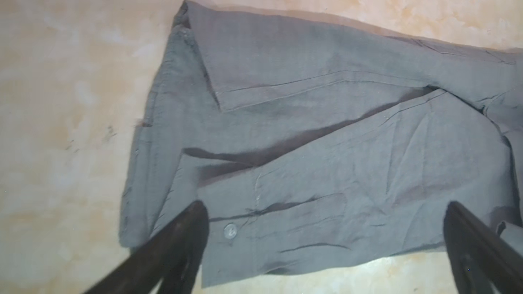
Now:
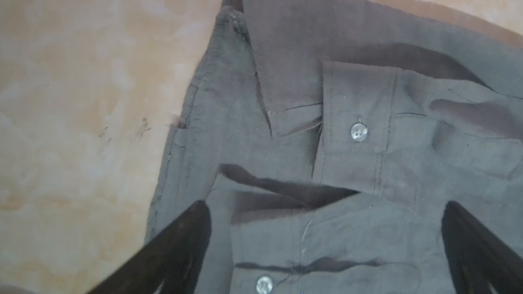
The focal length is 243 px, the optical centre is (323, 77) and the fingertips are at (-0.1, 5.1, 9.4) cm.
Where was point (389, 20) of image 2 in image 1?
[296, 26]
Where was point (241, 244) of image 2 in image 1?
[207, 203]
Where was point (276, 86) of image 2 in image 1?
[220, 76]
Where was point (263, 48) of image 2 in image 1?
[208, 51]
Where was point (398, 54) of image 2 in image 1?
[305, 46]
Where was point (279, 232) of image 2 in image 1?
[237, 187]
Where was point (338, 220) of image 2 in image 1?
[281, 170]
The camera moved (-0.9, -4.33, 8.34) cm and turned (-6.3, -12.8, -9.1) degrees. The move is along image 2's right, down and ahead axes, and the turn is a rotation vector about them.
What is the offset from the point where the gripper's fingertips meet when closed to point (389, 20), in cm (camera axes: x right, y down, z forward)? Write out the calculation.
In image 1: (296, 26)
Lens distortion: small
Without the rotation = (296, 26) rotated by (6.3, 12.8, 9.1) degrees = (361, -2)
Shift in x = 361 - 389 = -28 px
Pixels from centre = 361 - 323 = 38 px
Depth = (focal length * move right - pixels from centre * move ahead) / shift = (243 * (-0.9) - 38 * 8.34) / (-28) = (-218.7 - 316.92) / (-28) = -535.62 / (-28) = 19.1 cm
Right of the camera ≈ 5.2 cm
Down from the camera ≈ -4.3 cm
Offset = (right, down, depth) - fingertips = (5.2, -4.3, 19.1) - (-0.1, 5.1, 9.4) = (5.3, -9.4, 9.7) cm
Would closing now pinch that exact spot? no
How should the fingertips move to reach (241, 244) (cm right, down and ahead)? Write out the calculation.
In image 1: (207, 203)
Lens distortion: small
Without the rotation = (207, 203) rotated by (6.3, 12.8, 9.1) degrees = (258, 149)
Shift in y = 149 - 244 = -95 px
Pixels from centre = 149 - 77 = 72 px
Depth = (focal length * move down - pixels from centre * move ahead) / shift = (243 * (-4.33) - 72 * 8.34) / (-95) = (-1052.19 - 600.48) / (-95) = -1652.67 / (-95) = 17.4 cm
Right of the camera ≈ -5.9 cm
Down from the camera ≈ 11.2 cm
Offset = (right, down, depth) - fingertips = (-5.9, 11.2, 17.4) - (-0.1, 5.1, 9.4) = (-5.8, 6.1, 8.0) cm
Would closing now pinch that exact spot? no
